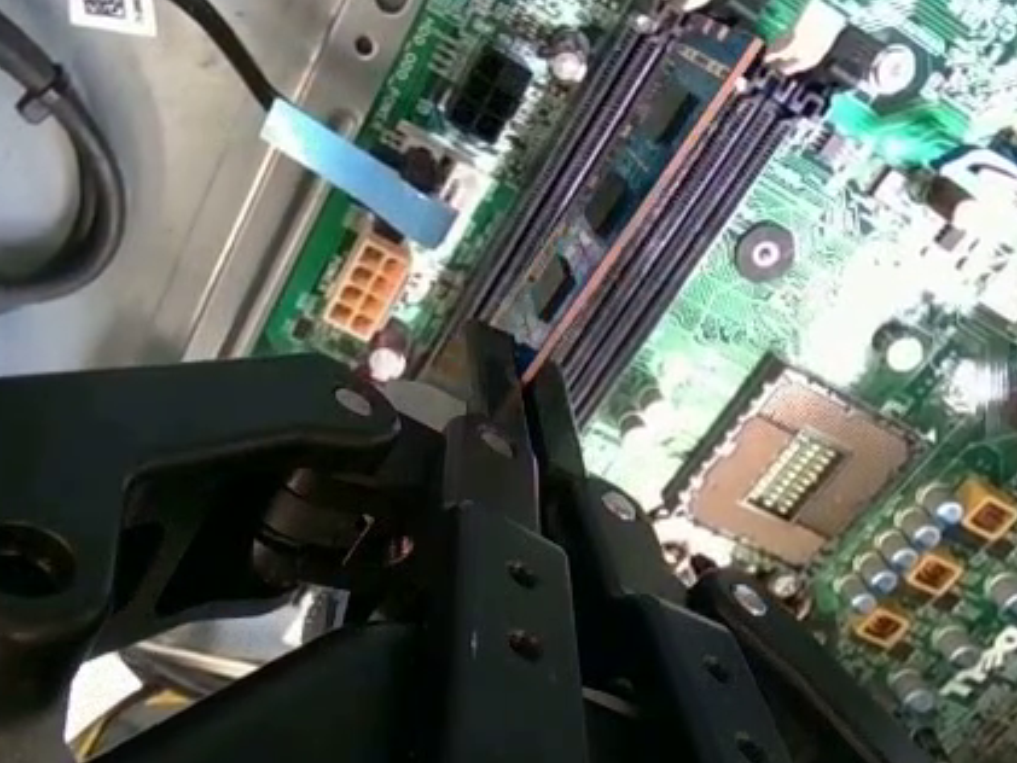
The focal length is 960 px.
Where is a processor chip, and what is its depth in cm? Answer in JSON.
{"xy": [791, 467], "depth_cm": 21.1}
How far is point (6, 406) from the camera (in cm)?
8.2
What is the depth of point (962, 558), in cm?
22.7
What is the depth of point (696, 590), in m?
0.119
